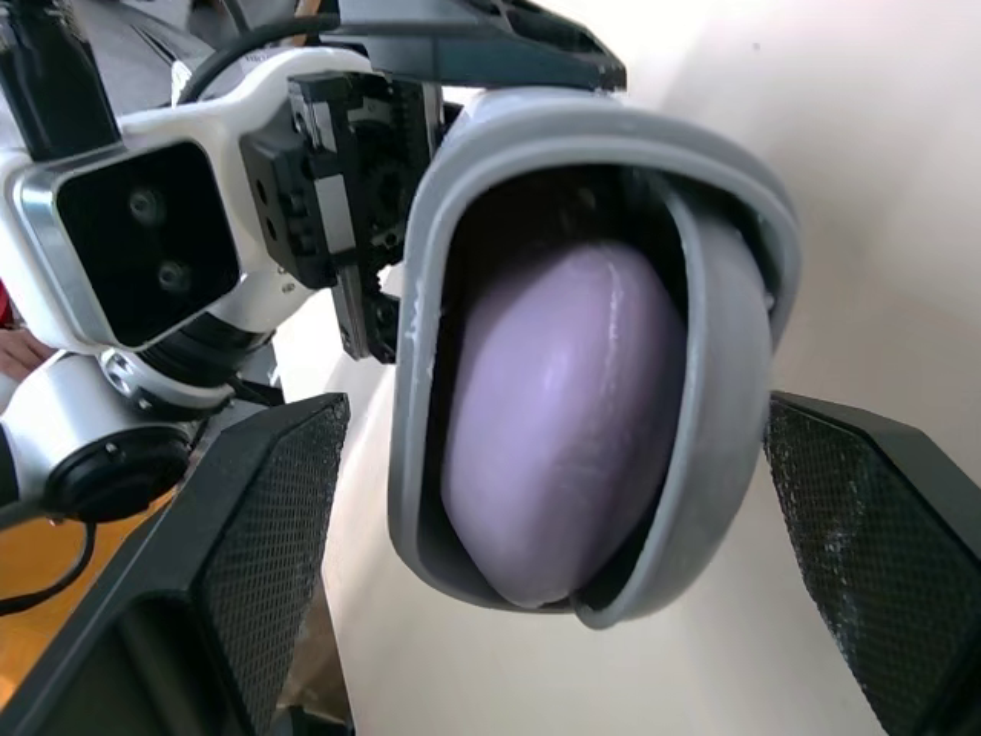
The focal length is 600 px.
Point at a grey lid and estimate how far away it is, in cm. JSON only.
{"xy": [512, 134], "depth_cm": 6.8}
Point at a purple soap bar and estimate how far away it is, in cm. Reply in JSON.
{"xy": [570, 379], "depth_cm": 6.4}
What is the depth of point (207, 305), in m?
0.152
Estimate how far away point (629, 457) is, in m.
0.066
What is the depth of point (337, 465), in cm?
9.1
